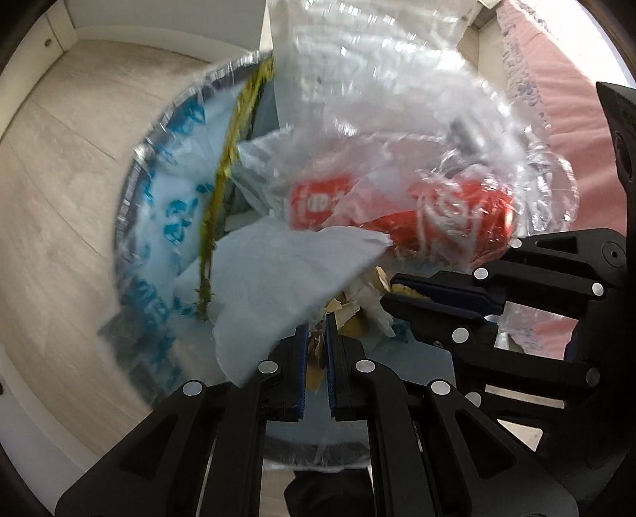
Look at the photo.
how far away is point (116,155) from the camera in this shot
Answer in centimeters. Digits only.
32.9

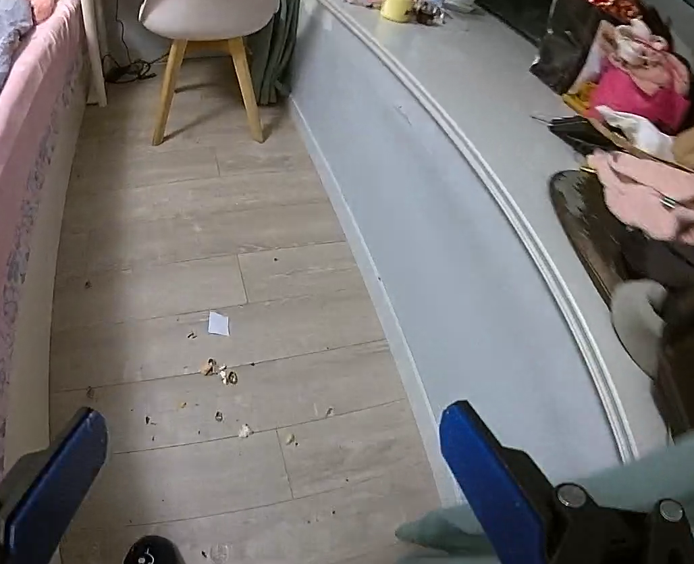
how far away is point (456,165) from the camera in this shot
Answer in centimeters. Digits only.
76.1

